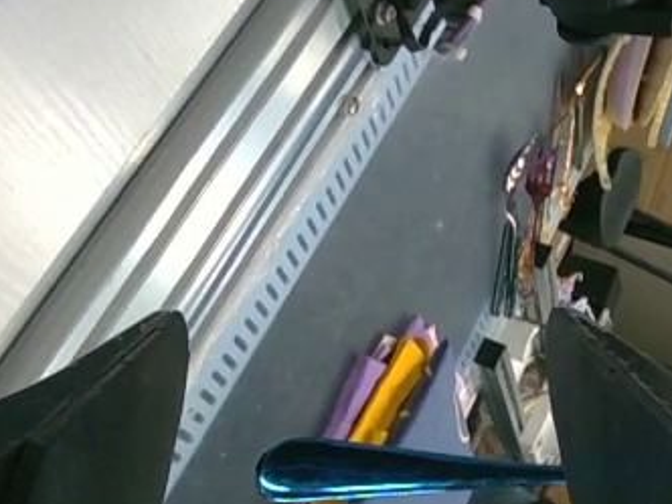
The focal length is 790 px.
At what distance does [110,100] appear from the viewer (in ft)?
0.98

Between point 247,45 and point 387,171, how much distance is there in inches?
7.03

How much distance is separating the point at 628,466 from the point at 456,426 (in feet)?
1.89

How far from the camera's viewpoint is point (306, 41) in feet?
1.30

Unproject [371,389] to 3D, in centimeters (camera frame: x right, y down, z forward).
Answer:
(2.5, 9.7, 56.4)

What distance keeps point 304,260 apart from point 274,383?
0.08m

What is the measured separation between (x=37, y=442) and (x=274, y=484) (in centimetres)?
8.1

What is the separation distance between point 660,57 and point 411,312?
0.44 m

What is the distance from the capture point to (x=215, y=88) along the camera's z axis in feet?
1.14

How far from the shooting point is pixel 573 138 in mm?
872

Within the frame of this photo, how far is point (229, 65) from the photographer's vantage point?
35.2 centimetres

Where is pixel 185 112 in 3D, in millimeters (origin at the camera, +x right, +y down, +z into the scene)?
(-64, -60, 338)

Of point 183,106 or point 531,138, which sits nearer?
point 183,106

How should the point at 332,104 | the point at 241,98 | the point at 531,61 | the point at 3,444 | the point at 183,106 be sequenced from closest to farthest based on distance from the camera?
the point at 3,444 < the point at 183,106 < the point at 241,98 < the point at 332,104 < the point at 531,61

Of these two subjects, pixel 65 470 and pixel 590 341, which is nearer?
pixel 65 470

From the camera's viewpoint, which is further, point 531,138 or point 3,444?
point 531,138

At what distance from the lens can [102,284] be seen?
0.32 meters

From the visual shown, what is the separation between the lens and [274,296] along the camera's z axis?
0.44 m

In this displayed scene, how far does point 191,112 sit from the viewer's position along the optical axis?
1.116 feet

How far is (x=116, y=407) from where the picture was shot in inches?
4.31

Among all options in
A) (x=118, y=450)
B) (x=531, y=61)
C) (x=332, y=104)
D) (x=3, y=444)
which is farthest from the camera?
(x=531, y=61)

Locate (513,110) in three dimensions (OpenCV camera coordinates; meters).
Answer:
(0.157, -0.126, 0.694)

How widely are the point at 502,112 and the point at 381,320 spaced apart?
221 mm
